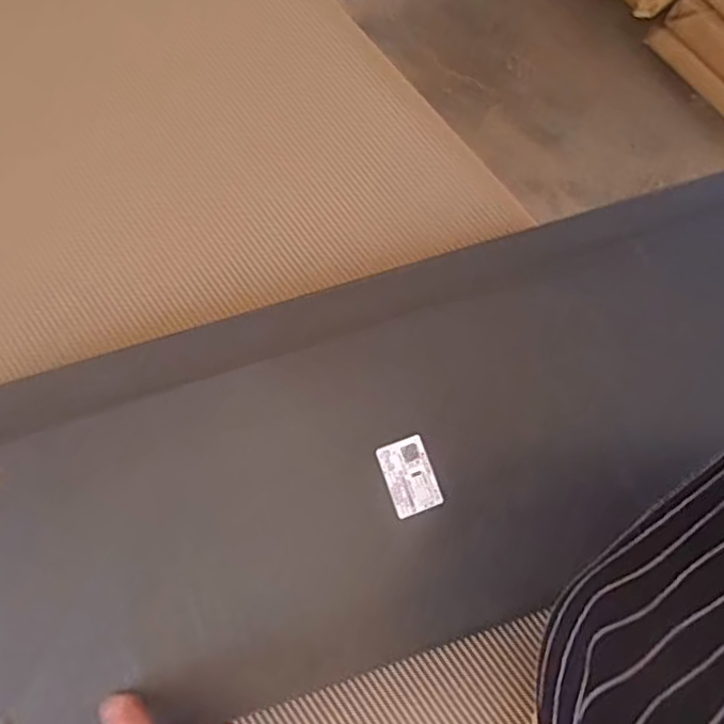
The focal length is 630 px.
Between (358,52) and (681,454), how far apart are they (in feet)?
1.850

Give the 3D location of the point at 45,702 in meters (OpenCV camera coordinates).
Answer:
(-0.243, 0.261, 0.529)

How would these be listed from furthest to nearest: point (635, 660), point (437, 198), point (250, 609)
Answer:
point (437, 198)
point (250, 609)
point (635, 660)

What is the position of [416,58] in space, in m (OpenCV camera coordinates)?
(0.149, -0.791, 1.540)

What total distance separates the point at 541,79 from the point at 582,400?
1245mm

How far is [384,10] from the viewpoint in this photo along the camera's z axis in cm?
156.4

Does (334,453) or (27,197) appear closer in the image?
(334,453)

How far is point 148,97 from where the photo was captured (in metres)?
0.819

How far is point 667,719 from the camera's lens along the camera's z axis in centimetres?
22.4

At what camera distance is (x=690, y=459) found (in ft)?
1.771

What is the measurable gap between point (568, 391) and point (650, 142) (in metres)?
1.203

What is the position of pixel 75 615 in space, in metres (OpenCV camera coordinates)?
(-0.230, 0.202, 0.543)

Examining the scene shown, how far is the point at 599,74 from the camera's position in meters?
1.492

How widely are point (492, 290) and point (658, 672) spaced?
0.398 meters

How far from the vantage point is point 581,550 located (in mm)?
506

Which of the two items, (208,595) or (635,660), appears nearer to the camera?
(635,660)

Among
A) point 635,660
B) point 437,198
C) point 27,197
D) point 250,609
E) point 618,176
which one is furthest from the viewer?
point 618,176

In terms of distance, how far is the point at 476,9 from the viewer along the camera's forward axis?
5.050 ft

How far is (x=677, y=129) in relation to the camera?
4.831 ft

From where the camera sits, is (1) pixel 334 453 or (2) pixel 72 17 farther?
(2) pixel 72 17

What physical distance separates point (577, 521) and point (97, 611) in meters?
0.397

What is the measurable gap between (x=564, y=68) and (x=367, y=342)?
50.71 inches

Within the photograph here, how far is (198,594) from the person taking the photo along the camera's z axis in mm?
539
